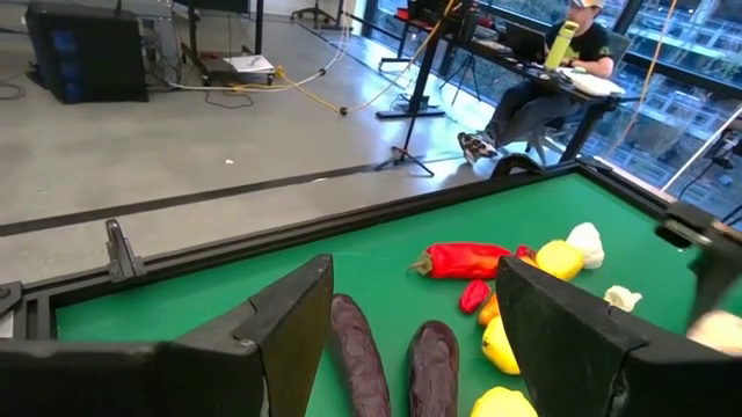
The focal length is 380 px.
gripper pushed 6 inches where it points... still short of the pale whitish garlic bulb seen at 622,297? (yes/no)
yes
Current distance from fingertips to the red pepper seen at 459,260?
Close to 30.8 centimetres.
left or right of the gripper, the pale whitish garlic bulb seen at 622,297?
The pale whitish garlic bulb seen at 622,297? right.
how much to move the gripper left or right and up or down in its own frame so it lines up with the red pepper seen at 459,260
In the gripper's frame, pointing the fingers straight at the red pepper seen at 459,260 calls for a shift of 8.1 centimetres to the right and 13.1 centimetres down.
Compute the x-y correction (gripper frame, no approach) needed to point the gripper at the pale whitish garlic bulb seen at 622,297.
It's 25.9 centimetres to the right and 17.1 centimetres down in the gripper's frame.
